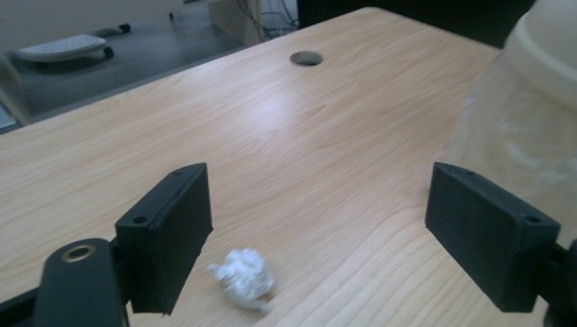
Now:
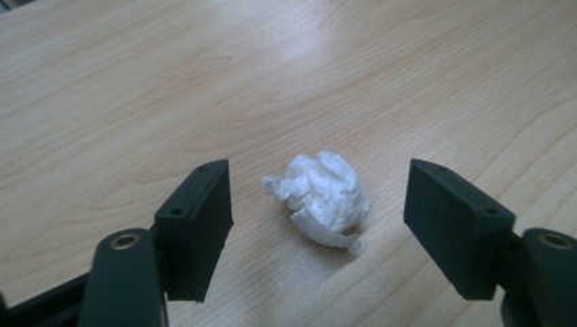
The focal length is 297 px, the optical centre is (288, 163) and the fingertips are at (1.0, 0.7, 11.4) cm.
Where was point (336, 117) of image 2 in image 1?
[262, 220]
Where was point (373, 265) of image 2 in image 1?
[275, 320]
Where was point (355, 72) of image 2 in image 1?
[278, 188]
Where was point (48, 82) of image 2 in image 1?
[55, 189]
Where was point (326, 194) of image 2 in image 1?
[245, 275]
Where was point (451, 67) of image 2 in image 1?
[339, 185]
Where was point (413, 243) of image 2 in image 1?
[300, 305]
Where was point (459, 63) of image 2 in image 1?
[344, 182]
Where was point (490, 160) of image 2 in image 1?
[353, 249]
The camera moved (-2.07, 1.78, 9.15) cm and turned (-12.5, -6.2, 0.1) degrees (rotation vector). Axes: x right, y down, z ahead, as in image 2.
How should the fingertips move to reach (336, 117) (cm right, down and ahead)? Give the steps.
Same point in image 1: (262, 220)
Lens distortion: small
Without the rotation = (262, 220) rotated by (12.5, 6.2, -0.1) degrees = (295, 154)
Disparity in x = 295 − 336 = -41 px
Pixels from centre = 295 − 288 = 7 px
Depth = (focal length × move right − pixels from centre × move ahead) ÷ disparity = (297 × (-2.07) − 7 × 9.15) ÷ (-41) = (-614.79 − 64.05) ÷ (-41) = -678.84 ÷ (-41) = 16.6 cm
Right of the camera = (x − centre x) × depth ÷ focal length = (336 − 288) × 16.6 ÷ 297 = 2.7 cm
Down from the camera = (y − centre y) × depth ÷ focal length = (117 − 163) × 16.6 ÷ 297 = -2.6 cm
From the fingertips = (right, down, depth) − fingertips = (2.7, -2.6, 16.6) − (1.0, 0.7, 11.4) = (1.7, -3.3, 5.2) cm
Between the fingers? no
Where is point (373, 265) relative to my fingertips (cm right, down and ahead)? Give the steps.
Same point in image 1: (275, 320)
Lens distortion: small
Without the rotation = (275, 320) rotated by (12.5, 6.2, -0.1) degrees = (307, 245)
Disparity in x = 307 − 373 = -66 px
Pixels from centre = 307 − 288 = 19 px
Depth = (focal length × move right − pixels from centre × move ahead) ÷ disparity = (297 × (-2.07) − 19 × 9.15) ÷ (-66) = (-614.79 − 173.85) ÷ (-66) = -788.64 ÷ (-66) = 11.9 cm
Right of the camera = (x − centre x) × depth ÷ focal length = (373 − 288) × 11.9 ÷ 297 = 3.4 cm
Down from the camera = (y − centre y) × depth ÷ focal length = (265 − 163) × 11.9 ÷ 297 = 4.1 cm
From the fingertips = (right, down, depth) − fingertips = (3.4, 4.1, 11.9) − (1.0, 0.7, 11.4) = (2.4, 3.4, 0.5) cm
Between the fingers? no
